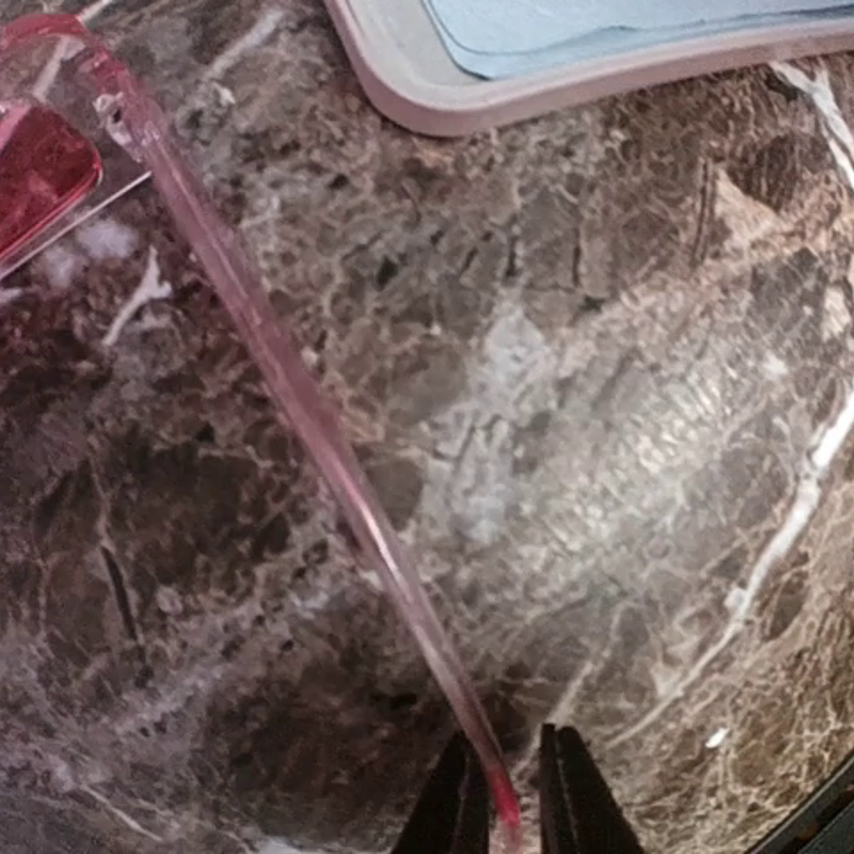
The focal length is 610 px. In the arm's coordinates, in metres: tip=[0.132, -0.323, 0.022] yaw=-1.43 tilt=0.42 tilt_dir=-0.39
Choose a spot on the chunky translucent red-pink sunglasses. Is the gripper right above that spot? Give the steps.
Chunky translucent red-pink sunglasses: at (280, 383)
Spot straight below the gripper: (501, 720)
Gap right in the picture ≈ -0.035 m
Gap up in the picture ≈ 0.061 m
Picture right, in the arm's axes = (cos(yaw), sin(yaw)) = (cos(-1.43), sin(-1.43)) = (0.140, -0.990)
Picture up, in the arm's axes = (-sin(yaw), cos(yaw)) = (0.990, 0.140)
Move = gap right × picture right + gap up × picture up = -0.035 × (0.140, -0.990) + 0.061 × (0.990, 0.140) = (0.055, 0.043) m
Target = tip + move = (0.132, -0.323) + (0.055, 0.043) = (0.187, -0.280) m
Distance to move = √(0.055² + 0.043²) = 0.070 m
Lined up (within 0.02 m)? 0.070 ≥ 0.02, so no
